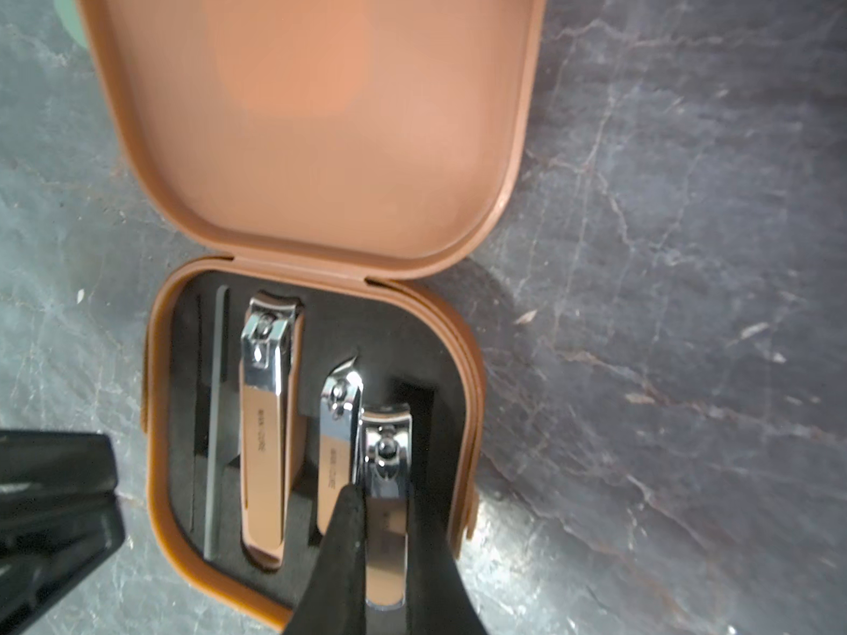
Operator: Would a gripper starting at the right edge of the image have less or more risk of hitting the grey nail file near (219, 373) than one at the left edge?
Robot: less
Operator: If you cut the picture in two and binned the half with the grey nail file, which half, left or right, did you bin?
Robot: left
